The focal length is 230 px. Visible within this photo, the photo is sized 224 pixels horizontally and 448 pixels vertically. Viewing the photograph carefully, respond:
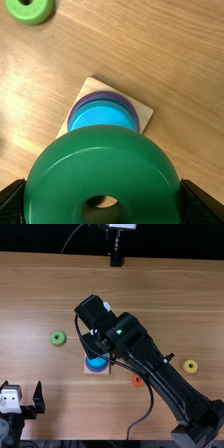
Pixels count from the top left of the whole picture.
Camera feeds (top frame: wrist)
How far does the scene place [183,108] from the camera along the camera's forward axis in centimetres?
28.4

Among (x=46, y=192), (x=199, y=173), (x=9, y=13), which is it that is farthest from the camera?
(x=199, y=173)

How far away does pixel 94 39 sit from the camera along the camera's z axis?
0.27m

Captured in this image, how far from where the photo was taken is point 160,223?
85 mm

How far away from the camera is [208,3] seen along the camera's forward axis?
267mm

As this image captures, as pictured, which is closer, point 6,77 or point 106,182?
point 106,182

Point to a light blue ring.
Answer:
(98, 115)

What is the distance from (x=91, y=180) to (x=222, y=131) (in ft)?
0.83

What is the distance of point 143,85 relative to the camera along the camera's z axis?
0.28 metres

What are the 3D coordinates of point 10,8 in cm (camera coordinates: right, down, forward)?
(-11.1, -11.3, 24.6)

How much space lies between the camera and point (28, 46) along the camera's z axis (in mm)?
270

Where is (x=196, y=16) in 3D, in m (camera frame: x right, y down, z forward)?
(0.098, -0.110, 0.269)

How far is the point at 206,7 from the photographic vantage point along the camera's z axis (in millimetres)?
268

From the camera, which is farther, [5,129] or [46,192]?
[5,129]

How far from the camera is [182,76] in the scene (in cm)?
27.8

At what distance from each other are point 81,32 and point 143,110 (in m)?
0.12

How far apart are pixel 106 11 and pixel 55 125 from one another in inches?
5.81

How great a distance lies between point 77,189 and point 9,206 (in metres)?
0.02
